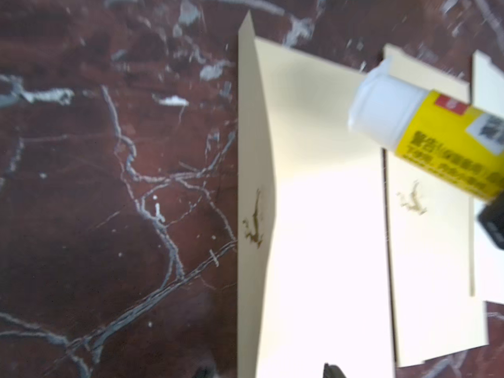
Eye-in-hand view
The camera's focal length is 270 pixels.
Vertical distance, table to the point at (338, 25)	0.0 centimetres
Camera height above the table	14.2 centimetres
